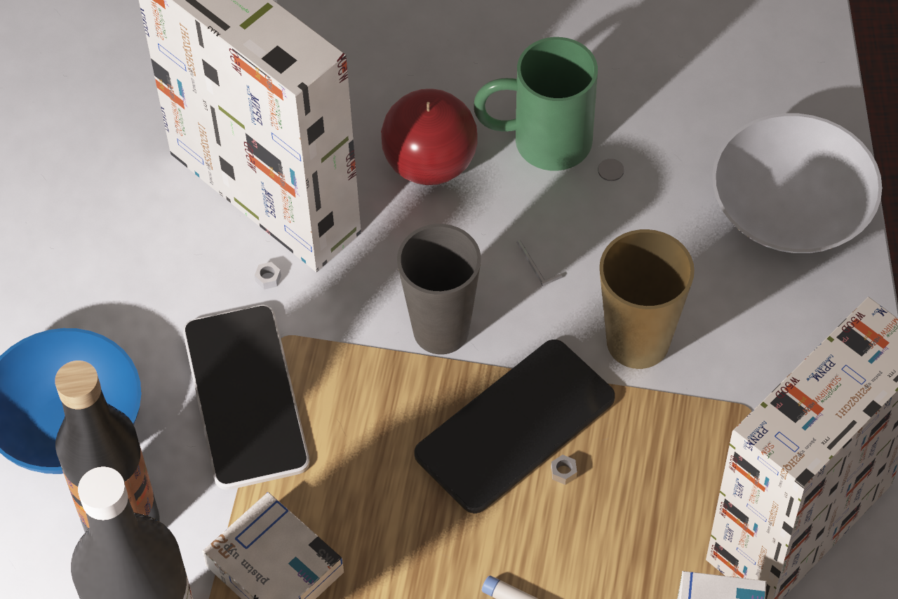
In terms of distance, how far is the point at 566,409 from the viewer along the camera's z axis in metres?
1.777

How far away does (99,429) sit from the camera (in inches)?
62.25

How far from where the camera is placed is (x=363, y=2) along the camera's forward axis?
6.608 feet

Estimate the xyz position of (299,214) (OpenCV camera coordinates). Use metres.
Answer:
(-0.122, -0.070, 1.800)

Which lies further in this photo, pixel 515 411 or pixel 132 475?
pixel 515 411

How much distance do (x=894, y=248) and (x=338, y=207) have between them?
1.323 metres

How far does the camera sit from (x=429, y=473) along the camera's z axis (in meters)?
1.754

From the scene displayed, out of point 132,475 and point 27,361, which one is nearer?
point 132,475

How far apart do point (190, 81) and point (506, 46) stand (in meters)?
0.336

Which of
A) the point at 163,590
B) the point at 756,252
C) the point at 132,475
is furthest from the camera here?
the point at 756,252

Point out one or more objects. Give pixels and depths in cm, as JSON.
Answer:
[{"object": "cup", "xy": [643, 282], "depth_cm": 179.4}, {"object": "nut", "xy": [562, 476], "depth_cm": 174.3}]

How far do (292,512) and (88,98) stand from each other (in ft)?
1.498

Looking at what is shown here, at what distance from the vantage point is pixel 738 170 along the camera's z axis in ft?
6.212

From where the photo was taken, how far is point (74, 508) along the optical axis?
1747mm

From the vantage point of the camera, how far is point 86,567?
1486mm

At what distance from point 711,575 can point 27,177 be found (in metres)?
0.719

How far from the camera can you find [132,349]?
1823mm

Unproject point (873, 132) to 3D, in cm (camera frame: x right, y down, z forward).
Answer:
(58.9, -23.1, 304.7)
